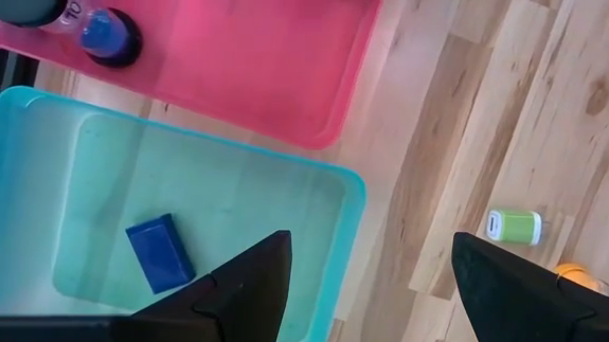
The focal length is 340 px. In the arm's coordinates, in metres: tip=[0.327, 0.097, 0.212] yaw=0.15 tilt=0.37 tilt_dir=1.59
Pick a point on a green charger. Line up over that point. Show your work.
Green charger: at (516, 225)
Spot straight below the gripper: (342, 218)
Error right in the image ≈ 0.150 m
Error up in the image ≈ -0.006 m
Image right, in the arm's axes = (cos(yaw), sin(yaw)) = (cos(0.15), sin(0.15)) = (0.989, 0.149)
Image up, in the arm's axes = (-sin(yaw), cos(yaw)) = (-0.149, 0.989)
Move = error right × image right + error up × image up = 0.150 × (0.989, 0.149) + (-0.006) × (-0.149, 0.989) = (0.149, 0.016) m
Target = tip + move = (0.327, 0.097) + (0.149, 0.016) = (0.476, 0.113) m
Distance to move = √(0.149² + 0.016²) = 0.150 m
Lined up before the move (within 0.02 m)? 0.150 ≥ 0.02, so no
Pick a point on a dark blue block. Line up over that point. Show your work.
Dark blue block: at (160, 252)
Spot straight below the gripper: (342, 218)
Error right in the image ≈ -0.155 m
Error up in the image ≈ -0.027 m
Image right, in the arm's axes = (cos(yaw), sin(yaw)) = (cos(0.15), sin(0.15)) = (0.989, 0.149)
Image up, in the arm's axes = (-sin(yaw), cos(yaw)) = (-0.149, 0.989)
Move = error right × image right + error up × image up = -0.155 × (0.989, 0.149) + (-0.027) × (-0.149, 0.989) = (-0.149, -0.050) m
Target = tip + move = (0.327, 0.097) + (-0.149, -0.050) = (0.178, 0.047) m
Distance to move = √((-0.149)² + (-0.050)²) = 0.157 m
Lined up before the move (within 0.02 m)? 0.157 ≥ 0.02, so no
